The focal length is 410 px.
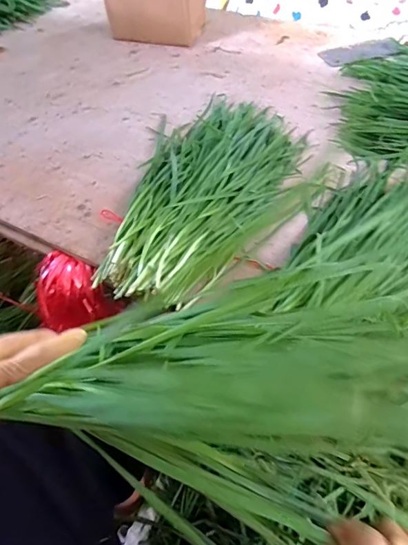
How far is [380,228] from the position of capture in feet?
1.654

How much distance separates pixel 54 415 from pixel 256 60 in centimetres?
93.1

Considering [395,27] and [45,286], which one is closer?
[45,286]

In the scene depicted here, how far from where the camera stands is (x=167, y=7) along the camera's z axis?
956 mm

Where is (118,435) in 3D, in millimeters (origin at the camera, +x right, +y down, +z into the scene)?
(-62, 117, 291)

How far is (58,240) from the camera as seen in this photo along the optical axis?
62.5 cm

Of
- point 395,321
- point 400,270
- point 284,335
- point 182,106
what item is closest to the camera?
point 284,335

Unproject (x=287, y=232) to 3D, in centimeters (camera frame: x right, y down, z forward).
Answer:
(12.3, -5.9, 60.1)

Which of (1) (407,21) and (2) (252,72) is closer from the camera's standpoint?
(2) (252,72)

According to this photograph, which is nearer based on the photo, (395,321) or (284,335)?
(284,335)

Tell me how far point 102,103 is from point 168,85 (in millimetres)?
150

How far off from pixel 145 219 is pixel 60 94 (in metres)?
0.510

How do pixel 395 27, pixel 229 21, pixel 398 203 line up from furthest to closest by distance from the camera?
pixel 395 27 > pixel 229 21 > pixel 398 203

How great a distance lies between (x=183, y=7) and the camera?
0.947m

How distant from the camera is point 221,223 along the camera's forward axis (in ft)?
1.886

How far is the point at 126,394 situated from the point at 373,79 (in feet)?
2.653

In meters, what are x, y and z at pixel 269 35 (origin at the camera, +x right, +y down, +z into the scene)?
(0.164, -0.591, 1.014)

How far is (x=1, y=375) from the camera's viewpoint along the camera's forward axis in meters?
0.295

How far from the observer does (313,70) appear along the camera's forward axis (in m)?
0.893

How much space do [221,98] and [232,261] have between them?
1.445ft

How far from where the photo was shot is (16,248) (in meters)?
0.905

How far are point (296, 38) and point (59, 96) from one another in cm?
58.6

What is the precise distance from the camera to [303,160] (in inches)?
27.61
